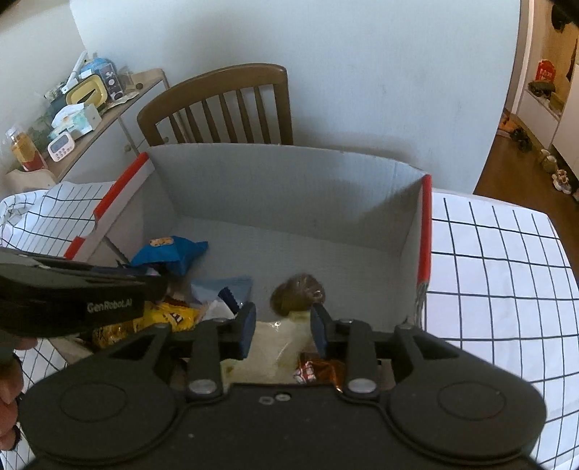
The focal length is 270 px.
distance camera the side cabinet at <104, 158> 60.4cm
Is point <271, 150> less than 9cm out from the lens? No
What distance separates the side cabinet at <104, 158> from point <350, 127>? 83.8cm
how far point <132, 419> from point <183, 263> 21.3cm
